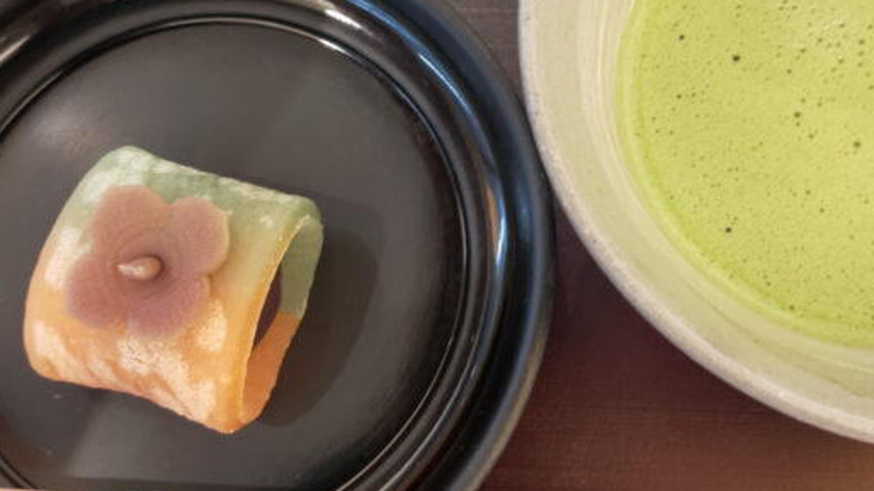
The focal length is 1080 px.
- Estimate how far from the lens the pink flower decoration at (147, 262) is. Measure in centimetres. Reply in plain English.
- About 20.1 centimeters from the camera.
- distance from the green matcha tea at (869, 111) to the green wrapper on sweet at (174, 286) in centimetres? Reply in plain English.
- The distance is about 13.3 centimeters.
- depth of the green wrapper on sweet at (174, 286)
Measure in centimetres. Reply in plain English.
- The camera is 20.4 centimeters from the green wrapper on sweet at (174, 286).
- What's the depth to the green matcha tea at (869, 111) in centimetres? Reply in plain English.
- The camera is 19.5 centimeters from the green matcha tea at (869, 111).
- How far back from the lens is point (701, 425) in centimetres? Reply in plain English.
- Point (701, 425) sits about 19.9 centimeters away.
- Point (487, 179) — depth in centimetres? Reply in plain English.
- Roughly 20.9 centimeters from the viewpoint.
